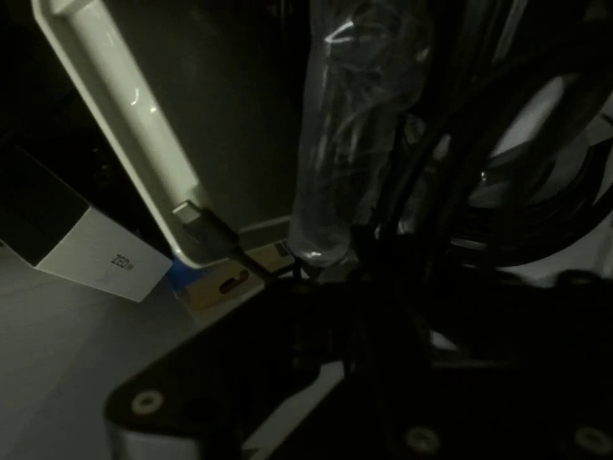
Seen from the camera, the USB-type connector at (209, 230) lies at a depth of 166 mm.
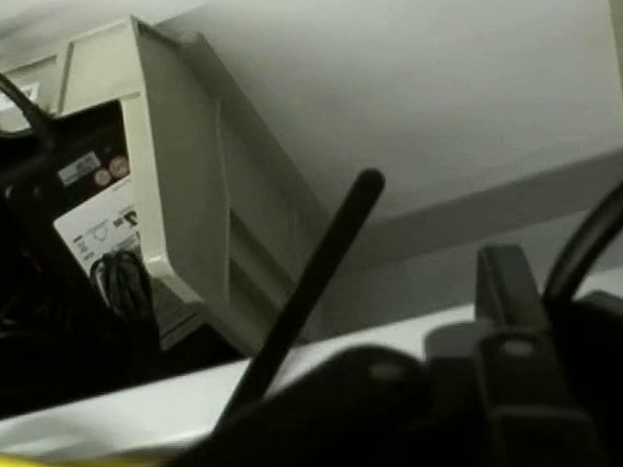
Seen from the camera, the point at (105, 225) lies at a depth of 467 mm.
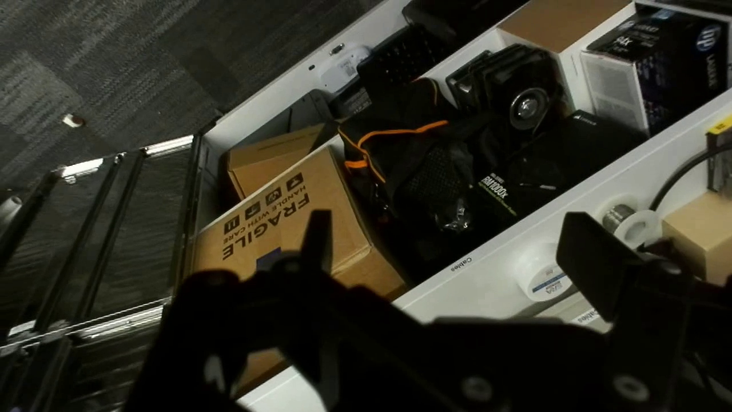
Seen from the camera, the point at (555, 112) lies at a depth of 685 mm.
